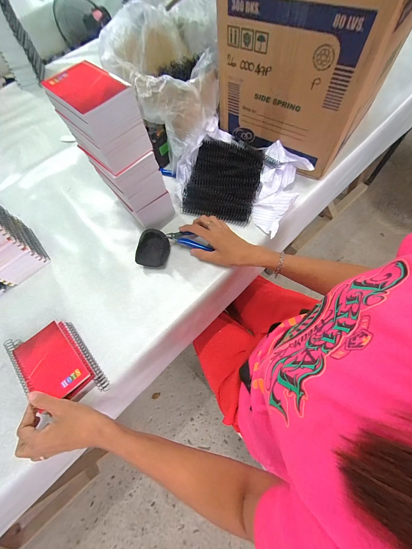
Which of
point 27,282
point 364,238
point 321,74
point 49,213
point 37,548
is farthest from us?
point 364,238

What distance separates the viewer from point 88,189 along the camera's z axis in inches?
23.00

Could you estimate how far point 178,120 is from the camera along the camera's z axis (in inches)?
18.55

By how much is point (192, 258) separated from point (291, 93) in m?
0.354

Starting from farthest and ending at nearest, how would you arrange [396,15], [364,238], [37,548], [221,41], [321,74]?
[364,238], [37,548], [221,41], [321,74], [396,15]

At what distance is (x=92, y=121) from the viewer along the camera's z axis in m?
0.303

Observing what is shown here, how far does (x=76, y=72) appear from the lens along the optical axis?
1.112 ft

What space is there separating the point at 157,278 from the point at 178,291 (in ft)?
0.179

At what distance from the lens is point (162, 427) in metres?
1.011

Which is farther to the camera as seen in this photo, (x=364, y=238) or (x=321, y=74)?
(x=364, y=238)

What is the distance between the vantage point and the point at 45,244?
524 mm

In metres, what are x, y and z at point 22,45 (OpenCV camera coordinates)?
(-0.585, -0.731, 0.727)

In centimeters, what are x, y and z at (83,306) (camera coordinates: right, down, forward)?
(-24.2, 6.4, 45.2)

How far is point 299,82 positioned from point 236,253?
31.3 cm

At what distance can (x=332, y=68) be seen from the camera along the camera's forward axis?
35.4 centimetres

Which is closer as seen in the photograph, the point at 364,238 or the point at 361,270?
the point at 361,270

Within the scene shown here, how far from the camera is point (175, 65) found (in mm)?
598

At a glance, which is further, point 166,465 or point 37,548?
point 37,548

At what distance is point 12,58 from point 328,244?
59.53 inches

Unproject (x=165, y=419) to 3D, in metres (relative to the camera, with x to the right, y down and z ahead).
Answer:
(-0.183, 0.653, 1.024)

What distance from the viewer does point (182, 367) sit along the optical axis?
1.112m

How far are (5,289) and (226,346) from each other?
1.636 ft

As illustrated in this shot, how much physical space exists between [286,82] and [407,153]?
4.750ft
